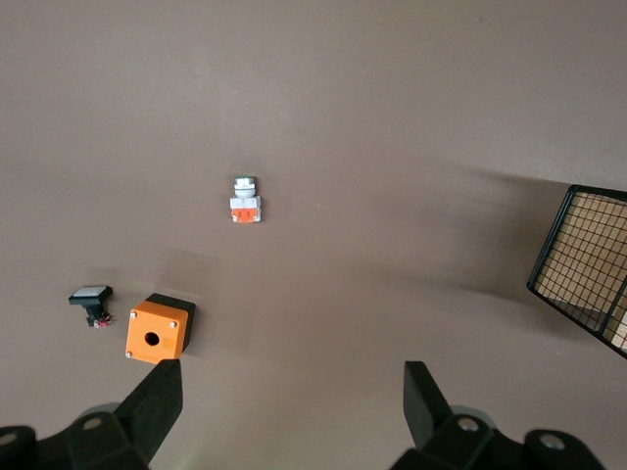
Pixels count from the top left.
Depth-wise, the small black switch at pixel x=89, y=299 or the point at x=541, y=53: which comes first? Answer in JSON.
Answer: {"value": "point at x=541, y=53"}
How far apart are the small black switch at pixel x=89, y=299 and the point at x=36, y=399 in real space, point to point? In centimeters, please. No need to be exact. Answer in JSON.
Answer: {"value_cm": 25}
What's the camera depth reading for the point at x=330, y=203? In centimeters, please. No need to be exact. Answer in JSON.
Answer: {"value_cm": 54}
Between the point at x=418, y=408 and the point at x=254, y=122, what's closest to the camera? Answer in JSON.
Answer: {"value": "point at x=418, y=408"}
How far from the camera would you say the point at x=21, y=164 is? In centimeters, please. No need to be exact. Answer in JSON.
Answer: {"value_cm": 55}
